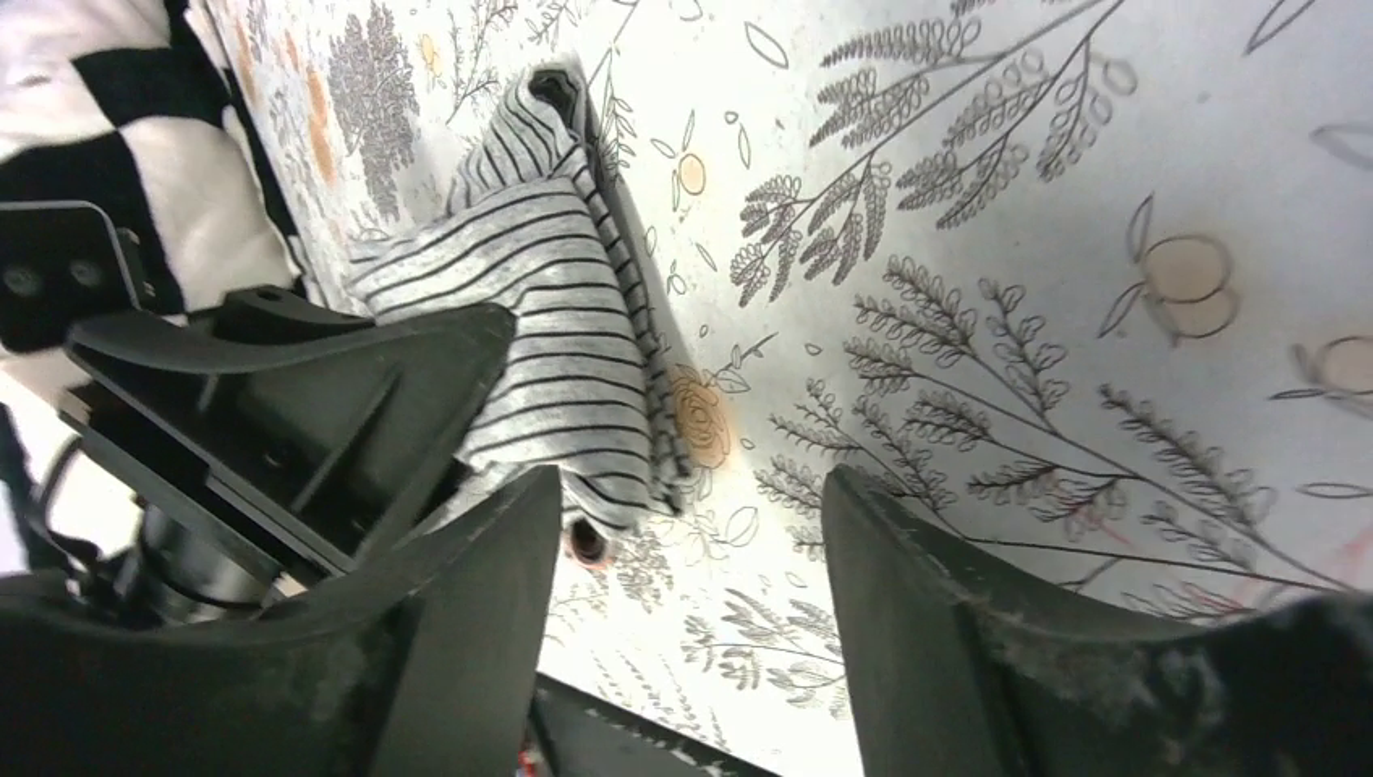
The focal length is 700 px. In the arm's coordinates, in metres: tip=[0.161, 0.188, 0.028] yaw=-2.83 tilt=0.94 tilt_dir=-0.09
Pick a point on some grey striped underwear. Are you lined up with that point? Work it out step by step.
Grey striped underwear: pixel (527, 251)
Spot straight below the gripper: (778, 437)
Error right in the picture ~ -0.067 m
Error up in the picture ~ 0.032 m
Picture right, in the arm's axes = (cos(yaw), sin(yaw)) = (cos(-2.83), sin(-2.83)) = (-0.952, -0.307)
Picture up, in the arm's axes = (-sin(yaw), cos(yaw)) = (0.307, -0.952)
Move = error right * picture right + error up * picture up = -0.067 * (-0.952, -0.307) + 0.032 * (0.307, -0.952) = (0.074, -0.010) m
Target = tip + move = (0.161, 0.188) + (0.074, -0.010) = (0.235, 0.178) m
Length of the move = sqrt(0.074**2 + (-0.010)**2) = 0.075 m
Lined up (within 0.02 m)? 0.075 >= 0.02, so no
